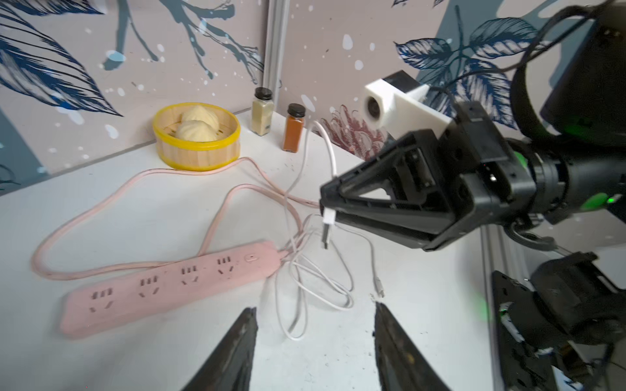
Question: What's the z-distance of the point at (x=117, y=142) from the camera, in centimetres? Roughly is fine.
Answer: About 46 centimetres

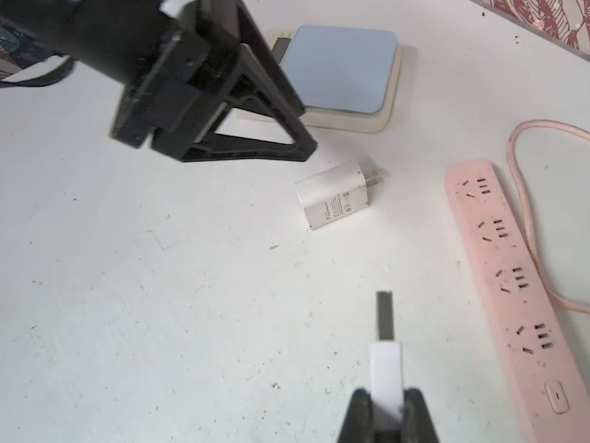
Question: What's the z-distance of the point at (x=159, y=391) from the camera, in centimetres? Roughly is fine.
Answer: About 34 centimetres

